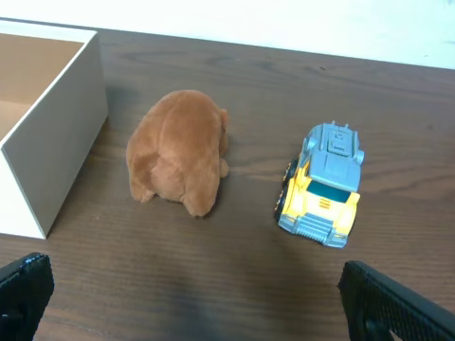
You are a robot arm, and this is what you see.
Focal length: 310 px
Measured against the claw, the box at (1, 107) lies left.
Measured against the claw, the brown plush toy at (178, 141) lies left.
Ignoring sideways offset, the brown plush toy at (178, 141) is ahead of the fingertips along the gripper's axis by 15.8 centimetres.
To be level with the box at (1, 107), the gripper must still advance 29.6 centimetres.
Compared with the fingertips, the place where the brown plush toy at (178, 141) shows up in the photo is higher.
